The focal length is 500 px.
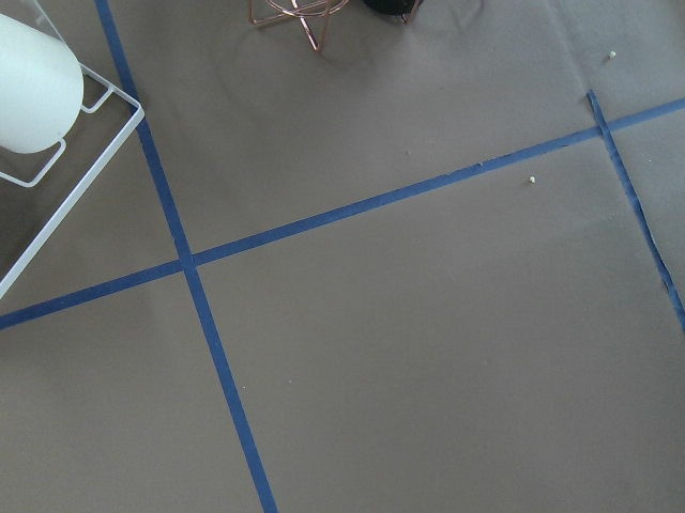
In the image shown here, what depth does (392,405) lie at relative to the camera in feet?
1.351

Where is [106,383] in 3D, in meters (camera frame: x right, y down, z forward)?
(-0.177, 0.093, 0.372)

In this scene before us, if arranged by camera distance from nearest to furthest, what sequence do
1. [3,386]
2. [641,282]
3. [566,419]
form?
[3,386]
[566,419]
[641,282]

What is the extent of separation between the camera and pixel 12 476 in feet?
1.148

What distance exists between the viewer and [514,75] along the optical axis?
19.00 inches

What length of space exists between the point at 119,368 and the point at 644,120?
540mm

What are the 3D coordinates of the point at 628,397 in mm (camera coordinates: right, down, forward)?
(262, 127, 456)

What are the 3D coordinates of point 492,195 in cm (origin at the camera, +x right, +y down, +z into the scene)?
(13.8, -5.9, 45.9)

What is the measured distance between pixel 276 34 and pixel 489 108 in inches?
8.17

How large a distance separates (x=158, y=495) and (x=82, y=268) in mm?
179

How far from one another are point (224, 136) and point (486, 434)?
33.6 cm

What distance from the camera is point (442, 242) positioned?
442mm

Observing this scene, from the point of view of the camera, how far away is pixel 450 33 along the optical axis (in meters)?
0.475

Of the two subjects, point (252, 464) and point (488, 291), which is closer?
point (252, 464)

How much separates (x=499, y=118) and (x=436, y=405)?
0.272 metres

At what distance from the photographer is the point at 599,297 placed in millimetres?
465

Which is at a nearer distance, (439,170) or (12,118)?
(12,118)

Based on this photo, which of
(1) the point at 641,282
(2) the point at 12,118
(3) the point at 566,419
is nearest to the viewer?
(2) the point at 12,118

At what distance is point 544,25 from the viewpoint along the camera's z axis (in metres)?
0.498

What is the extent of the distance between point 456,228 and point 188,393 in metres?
0.264

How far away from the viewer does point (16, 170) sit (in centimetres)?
38.1

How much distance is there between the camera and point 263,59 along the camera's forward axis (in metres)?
0.434

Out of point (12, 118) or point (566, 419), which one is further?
point (566, 419)
